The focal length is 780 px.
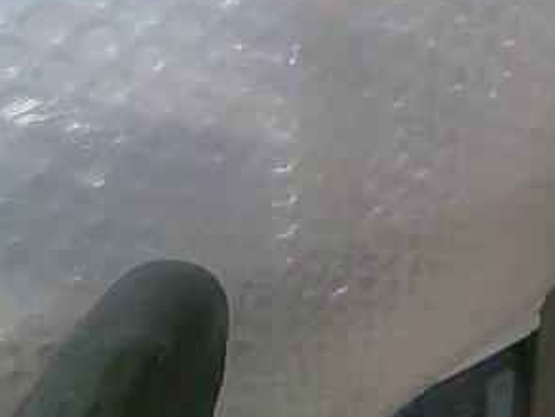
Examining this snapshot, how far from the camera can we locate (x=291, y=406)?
10.26 inches

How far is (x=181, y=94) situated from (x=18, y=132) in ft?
0.11

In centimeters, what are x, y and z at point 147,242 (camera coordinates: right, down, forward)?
(-2.9, 0.8, 18.5)

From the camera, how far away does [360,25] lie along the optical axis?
18.1 centimetres

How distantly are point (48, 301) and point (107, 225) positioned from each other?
0.02 meters

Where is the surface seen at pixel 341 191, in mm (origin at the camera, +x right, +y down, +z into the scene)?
(18, -5, 208)

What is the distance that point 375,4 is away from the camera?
18.0 centimetres

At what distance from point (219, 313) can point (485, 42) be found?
137 millimetres

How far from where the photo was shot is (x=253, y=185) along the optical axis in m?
0.19

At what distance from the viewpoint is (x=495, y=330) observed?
0.38 meters

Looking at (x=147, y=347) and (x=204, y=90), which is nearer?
(x=147, y=347)

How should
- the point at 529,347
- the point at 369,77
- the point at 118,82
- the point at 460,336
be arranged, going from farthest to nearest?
the point at 529,347, the point at 460,336, the point at 369,77, the point at 118,82

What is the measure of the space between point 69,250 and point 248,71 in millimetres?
55

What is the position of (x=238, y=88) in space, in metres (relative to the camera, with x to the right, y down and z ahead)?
(-0.008, -0.026, 0.173)

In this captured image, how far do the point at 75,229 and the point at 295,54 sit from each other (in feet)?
0.20

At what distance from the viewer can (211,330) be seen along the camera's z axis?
0.317 ft

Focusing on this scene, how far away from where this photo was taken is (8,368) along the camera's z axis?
190mm

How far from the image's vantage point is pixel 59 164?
164mm

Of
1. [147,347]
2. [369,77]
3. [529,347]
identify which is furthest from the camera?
[529,347]

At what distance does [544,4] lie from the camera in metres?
0.21

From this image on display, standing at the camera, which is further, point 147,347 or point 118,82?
point 118,82

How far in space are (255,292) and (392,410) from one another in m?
0.17

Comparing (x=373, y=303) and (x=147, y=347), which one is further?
(x=373, y=303)
